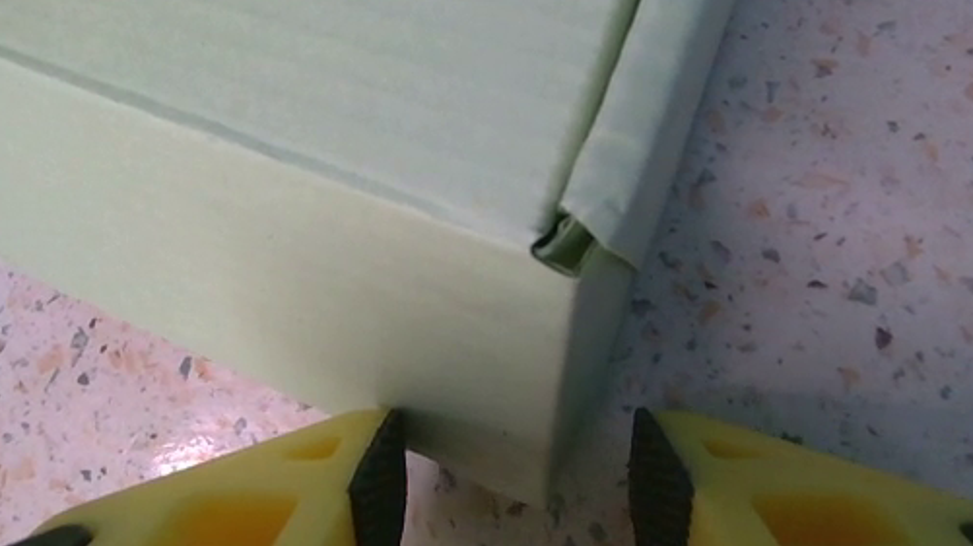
the box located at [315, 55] alignment move from the gripper axis:
left 1.9cm, then up 5.0cm
the box range from camera:
7.0cm
